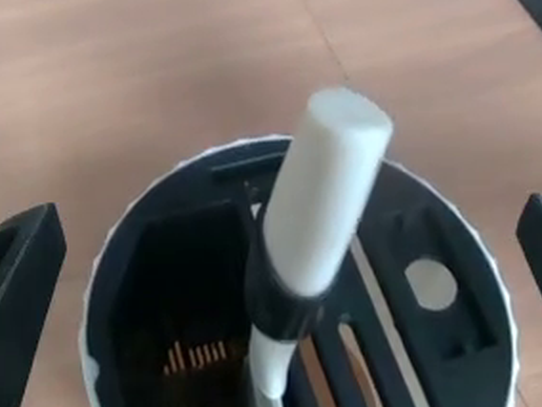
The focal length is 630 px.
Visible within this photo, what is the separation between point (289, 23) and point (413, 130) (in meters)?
0.138

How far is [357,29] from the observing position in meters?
0.534

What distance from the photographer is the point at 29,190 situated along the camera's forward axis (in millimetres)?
420

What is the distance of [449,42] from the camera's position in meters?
0.539

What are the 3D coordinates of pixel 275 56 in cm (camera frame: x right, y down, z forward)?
(0.4, -11.7, 50.7)

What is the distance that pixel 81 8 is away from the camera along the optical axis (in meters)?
0.507

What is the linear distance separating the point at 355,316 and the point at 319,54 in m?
0.349

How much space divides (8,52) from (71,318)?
0.748ft

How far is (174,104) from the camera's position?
18.55 inches

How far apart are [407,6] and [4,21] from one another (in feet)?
1.100

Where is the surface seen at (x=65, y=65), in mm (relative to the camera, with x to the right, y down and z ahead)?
(-157, -105, 478)

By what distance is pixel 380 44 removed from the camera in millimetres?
528

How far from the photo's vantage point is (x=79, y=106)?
1.510 ft

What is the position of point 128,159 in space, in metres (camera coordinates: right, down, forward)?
(-0.101, -0.031, 0.443)

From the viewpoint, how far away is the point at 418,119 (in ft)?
1.618

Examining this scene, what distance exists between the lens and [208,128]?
46.4 centimetres

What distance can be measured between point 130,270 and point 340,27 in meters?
0.385
